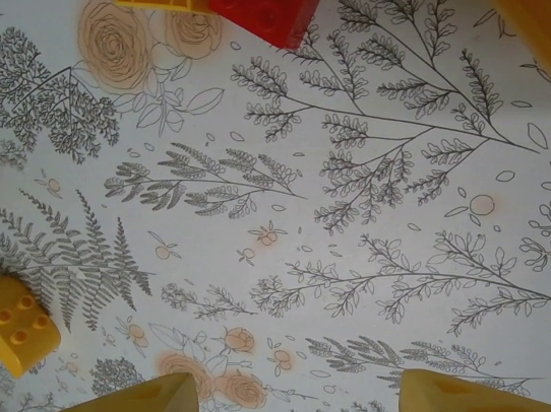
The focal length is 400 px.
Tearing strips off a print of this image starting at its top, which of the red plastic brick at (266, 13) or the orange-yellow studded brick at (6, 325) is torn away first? the red plastic brick
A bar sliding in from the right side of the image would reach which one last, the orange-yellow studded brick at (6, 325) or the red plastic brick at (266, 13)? the orange-yellow studded brick
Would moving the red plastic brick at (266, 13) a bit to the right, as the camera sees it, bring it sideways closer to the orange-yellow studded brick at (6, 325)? no
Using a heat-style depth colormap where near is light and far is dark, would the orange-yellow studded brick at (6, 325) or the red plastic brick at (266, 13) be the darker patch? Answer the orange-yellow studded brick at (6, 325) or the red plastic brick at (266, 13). the orange-yellow studded brick
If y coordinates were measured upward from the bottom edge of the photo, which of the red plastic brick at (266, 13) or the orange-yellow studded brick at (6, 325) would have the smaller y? the orange-yellow studded brick
